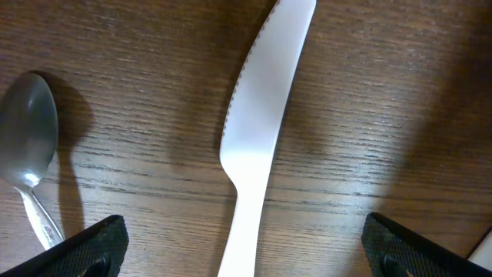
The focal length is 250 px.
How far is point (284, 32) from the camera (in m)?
0.085
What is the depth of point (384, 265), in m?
0.083
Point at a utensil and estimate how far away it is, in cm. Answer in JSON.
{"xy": [260, 95], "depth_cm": 9.4}
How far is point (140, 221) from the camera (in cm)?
12.5
